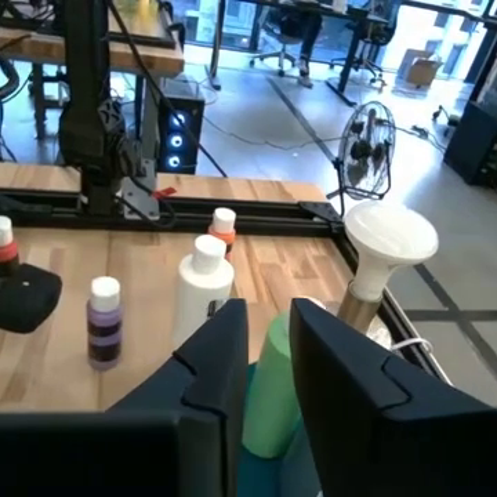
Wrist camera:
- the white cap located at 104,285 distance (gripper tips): 327 mm.
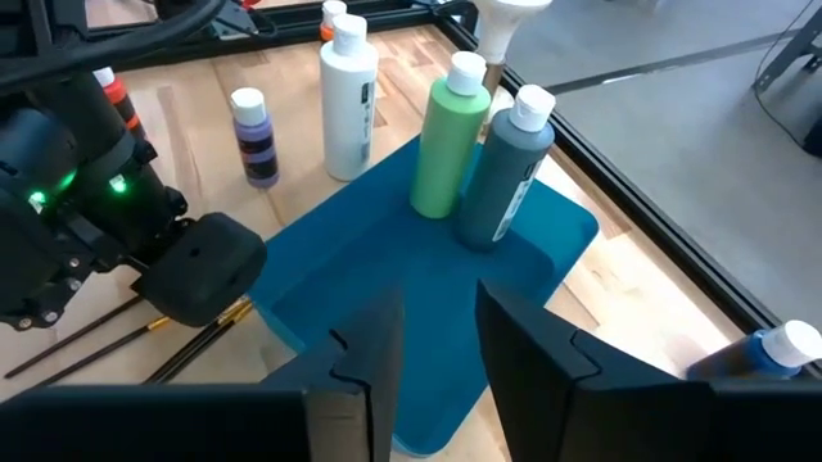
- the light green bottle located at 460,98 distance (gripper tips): 249 mm.
